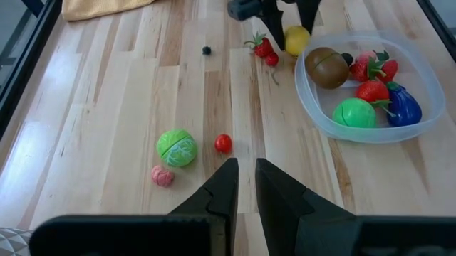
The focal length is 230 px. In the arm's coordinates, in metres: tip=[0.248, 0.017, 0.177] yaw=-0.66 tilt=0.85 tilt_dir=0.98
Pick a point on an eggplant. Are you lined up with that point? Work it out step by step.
Eggplant: pixel (405, 107)
Where the gripper would land if lowered vertically: (251, 221)
Gap right in the picture ≈ 0.202 m
Gap up in the picture ≈ 0.130 m
Picture right, in the arm's axes = (cos(yaw), sin(yaw)) = (cos(-0.66), sin(-0.66)) = (0.790, -0.613)
Picture up, in the arm's axes = (-sin(yaw), cos(yaw)) = (0.613, 0.790)
Move = gap right × picture right + gap up × picture up = 0.202 × (0.790, -0.613) + 0.130 × (0.613, 0.790) = (0.239, -0.021) m
Goal = tip + move = (0.248, 0.017) + (0.239, -0.021) = (0.487, -0.004) m
Distance to move = √(0.239² + (-0.021)²) = 0.240 m
Lined up (within 0.02 m)? 0.240 ≥ 0.02, so no
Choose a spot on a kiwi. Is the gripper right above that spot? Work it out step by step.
Kiwi: pixel (327, 67)
Where the gripper would land if lowered vertically: (251, 221)
Gap right in the picture ≈ 0.112 m
Gap up in the picture ≈ 0.190 m
Picture right, in the arm's axes = (cos(yaw), sin(yaw)) = (cos(-0.66), sin(-0.66)) = (0.790, -0.613)
Picture up, in the arm's axes = (-sin(yaw), cos(yaw)) = (0.613, 0.790)
Move = gap right × picture right + gap up × picture up = 0.112 × (0.790, -0.613) + 0.190 × (0.613, 0.790) = (0.205, 0.081) m
Goal = tip + move = (0.248, 0.017) + (0.205, 0.081) = (0.453, 0.098) m
Distance to move = √(0.205² + 0.081²) = 0.220 m
Lined up (within 0.02 m)? 0.220 ≥ 0.02, so no
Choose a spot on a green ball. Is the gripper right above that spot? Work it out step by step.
Green ball: pixel (354, 113)
Where the gripper would land if lowered vertically: (251, 221)
Gap right in the picture ≈ 0.129 m
Gap up in the picture ≈ 0.116 m
Picture right, in the arm's axes = (cos(yaw), sin(yaw)) = (cos(-0.66), sin(-0.66)) = (0.790, -0.613)
Picture up, in the arm's axes = (-sin(yaw), cos(yaw)) = (0.613, 0.790)
Move = gap right × picture right + gap up × picture up = 0.129 × (0.790, -0.613) + 0.116 × (0.613, 0.790) = (0.173, 0.013) m
Goal = tip + move = (0.248, 0.017) + (0.173, 0.013) = (0.421, 0.030) m
Distance to move = √(0.173² + 0.013²) = 0.173 m
Lined up (within 0.02 m)? 0.173 ≥ 0.02, so no
